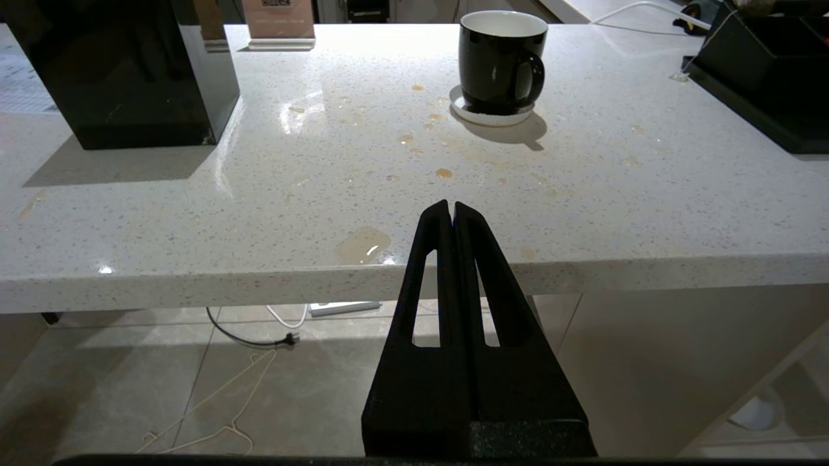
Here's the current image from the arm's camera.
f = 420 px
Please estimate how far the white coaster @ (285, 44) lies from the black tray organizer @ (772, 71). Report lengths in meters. about 0.654 metres
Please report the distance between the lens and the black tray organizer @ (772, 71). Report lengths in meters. about 0.487 metres
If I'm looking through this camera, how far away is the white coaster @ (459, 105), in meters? about 0.504 metres
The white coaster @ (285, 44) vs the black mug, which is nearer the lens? the black mug
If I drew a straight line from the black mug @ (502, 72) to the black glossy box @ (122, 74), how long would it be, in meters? about 0.362 metres
